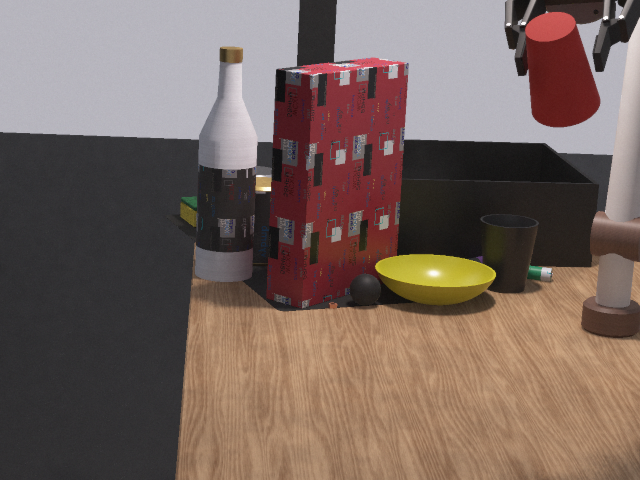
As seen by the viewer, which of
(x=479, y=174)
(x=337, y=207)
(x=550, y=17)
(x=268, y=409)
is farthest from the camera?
(x=479, y=174)

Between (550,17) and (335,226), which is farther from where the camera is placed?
(335,226)

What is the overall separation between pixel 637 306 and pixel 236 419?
586mm

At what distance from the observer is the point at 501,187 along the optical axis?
2.152 m

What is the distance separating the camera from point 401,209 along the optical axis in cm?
214.4

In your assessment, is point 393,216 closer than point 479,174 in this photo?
Yes

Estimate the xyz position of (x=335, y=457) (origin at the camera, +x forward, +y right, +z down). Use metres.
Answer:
(1.470, 0.015, 0.205)

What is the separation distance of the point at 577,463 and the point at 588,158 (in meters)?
5.385

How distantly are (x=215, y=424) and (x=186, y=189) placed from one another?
427.5cm

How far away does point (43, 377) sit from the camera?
3720 millimetres

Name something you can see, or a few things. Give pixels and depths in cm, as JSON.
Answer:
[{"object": "cup", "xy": [508, 250], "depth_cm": 202.3}, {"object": "ball", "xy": [365, 289], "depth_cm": 193.7}]

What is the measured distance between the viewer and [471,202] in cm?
215.2

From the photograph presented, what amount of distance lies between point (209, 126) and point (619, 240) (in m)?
0.540

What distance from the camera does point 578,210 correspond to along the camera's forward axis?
2172 mm

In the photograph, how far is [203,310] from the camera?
6.254ft

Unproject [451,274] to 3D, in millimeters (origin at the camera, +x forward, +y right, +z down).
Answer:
(2059, 174, 46)

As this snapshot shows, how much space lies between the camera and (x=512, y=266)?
2032 mm

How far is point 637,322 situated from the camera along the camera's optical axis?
1.885 m
